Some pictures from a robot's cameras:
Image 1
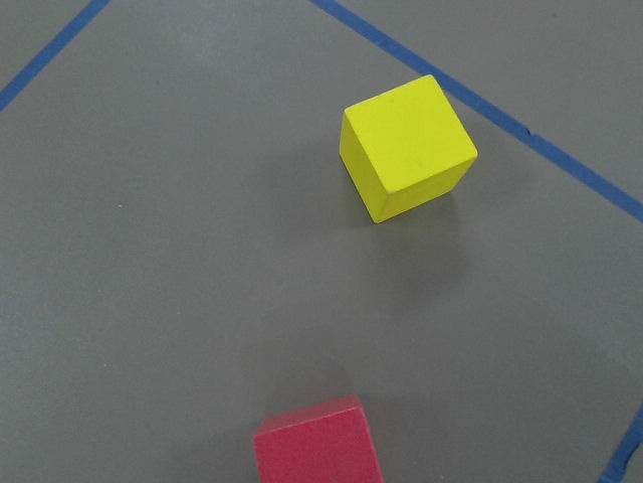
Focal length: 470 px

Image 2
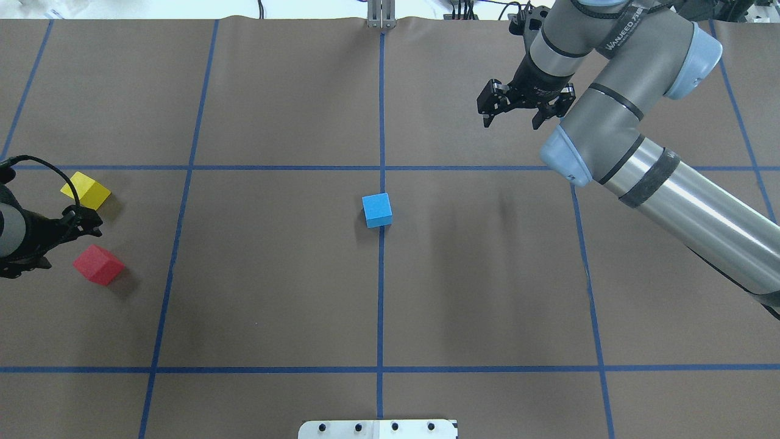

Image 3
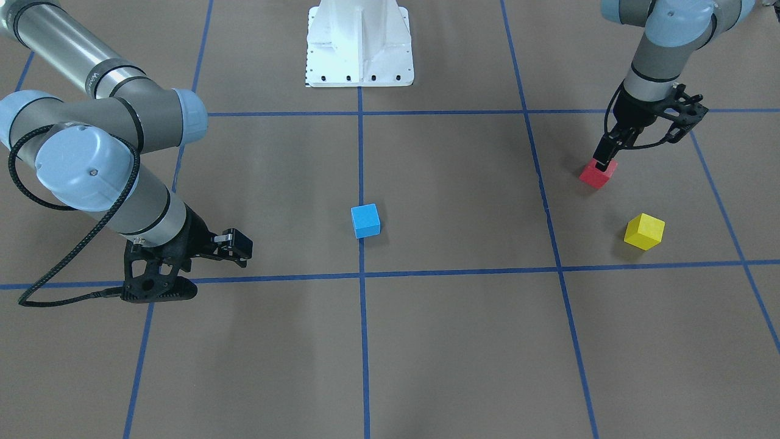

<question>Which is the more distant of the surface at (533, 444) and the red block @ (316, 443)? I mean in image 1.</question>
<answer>The surface at (533, 444) is farther.</answer>
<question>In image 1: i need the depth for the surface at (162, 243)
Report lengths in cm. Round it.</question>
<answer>Depth: 27 cm.</answer>
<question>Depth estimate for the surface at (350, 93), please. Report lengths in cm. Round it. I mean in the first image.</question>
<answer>Approximately 29 cm.</answer>
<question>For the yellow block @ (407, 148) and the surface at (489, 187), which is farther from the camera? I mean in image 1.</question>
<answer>Probably the surface at (489, 187).</answer>
